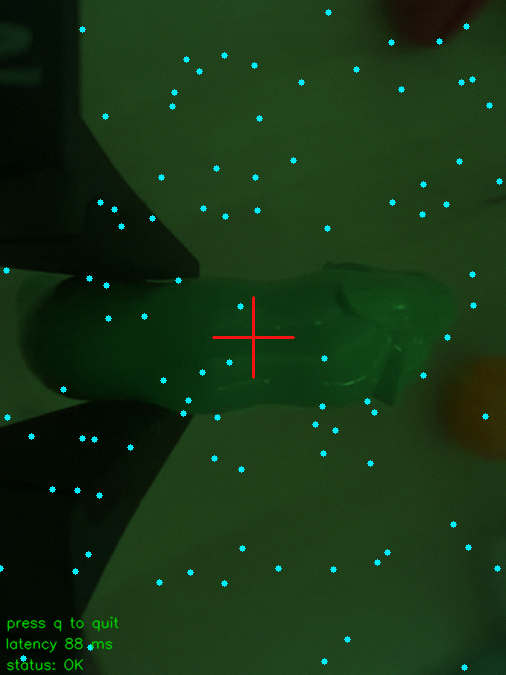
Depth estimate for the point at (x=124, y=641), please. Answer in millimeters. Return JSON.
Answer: {"value_mm": 219}
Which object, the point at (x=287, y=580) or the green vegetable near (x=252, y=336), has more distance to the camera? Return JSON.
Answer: {"value": "point at (x=287, y=580)"}
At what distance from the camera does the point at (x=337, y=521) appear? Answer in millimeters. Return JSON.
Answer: {"value_mm": 241}
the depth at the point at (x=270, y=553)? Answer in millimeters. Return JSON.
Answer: {"value_mm": 233}
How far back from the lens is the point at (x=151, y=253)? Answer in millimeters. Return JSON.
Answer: {"value_mm": 75}
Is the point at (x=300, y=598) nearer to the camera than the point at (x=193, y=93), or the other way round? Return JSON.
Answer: {"value": "point at (x=193, y=93)"}
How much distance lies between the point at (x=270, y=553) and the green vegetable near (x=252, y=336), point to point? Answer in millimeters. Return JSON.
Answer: {"value_mm": 190}
